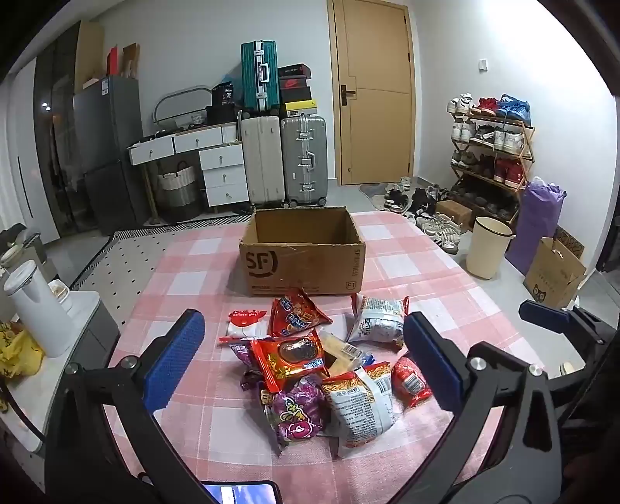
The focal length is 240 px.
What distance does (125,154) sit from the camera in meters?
1.522

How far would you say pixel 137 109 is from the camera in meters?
1.607

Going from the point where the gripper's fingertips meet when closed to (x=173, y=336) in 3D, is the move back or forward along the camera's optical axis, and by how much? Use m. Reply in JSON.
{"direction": "back", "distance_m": 0.049}

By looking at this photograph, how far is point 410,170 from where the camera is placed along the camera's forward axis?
2.570 m

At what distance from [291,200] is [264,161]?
1.279ft

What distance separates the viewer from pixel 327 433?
20.0 centimetres

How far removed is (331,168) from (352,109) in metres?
0.677

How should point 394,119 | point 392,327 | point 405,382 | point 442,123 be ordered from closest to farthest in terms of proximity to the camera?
1. point 405,382
2. point 392,327
3. point 442,123
4. point 394,119

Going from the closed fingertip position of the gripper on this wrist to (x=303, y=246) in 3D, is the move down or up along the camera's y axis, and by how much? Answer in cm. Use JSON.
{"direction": "up", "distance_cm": 3.2}

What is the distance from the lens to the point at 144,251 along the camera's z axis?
1458 mm

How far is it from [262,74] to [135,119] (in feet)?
4.201

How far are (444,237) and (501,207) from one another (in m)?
0.525

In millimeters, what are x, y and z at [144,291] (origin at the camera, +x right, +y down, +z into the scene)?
(-336, 99, 423)

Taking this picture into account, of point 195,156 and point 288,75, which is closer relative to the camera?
point 288,75

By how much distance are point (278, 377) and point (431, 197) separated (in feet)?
6.631

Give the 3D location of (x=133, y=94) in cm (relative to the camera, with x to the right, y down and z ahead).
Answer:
(-157.3, -139.4, 146.3)

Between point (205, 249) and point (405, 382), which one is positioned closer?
point (405, 382)

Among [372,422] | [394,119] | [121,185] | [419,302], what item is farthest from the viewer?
[394,119]

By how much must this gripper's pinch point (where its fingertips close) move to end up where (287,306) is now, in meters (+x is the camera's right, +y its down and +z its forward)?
(-0.020, 0.053, 0.200)

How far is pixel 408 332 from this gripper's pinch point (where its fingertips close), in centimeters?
6.0

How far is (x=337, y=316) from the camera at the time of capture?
0.366 meters

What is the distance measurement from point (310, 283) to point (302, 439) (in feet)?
0.803

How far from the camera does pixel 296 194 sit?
1924mm

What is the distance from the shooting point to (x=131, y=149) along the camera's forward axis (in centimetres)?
144.5

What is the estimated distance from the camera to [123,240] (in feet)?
5.360

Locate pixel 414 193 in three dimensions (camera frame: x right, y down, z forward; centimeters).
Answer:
(110.5, -50.8, 214.1)

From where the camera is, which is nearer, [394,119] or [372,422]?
[372,422]
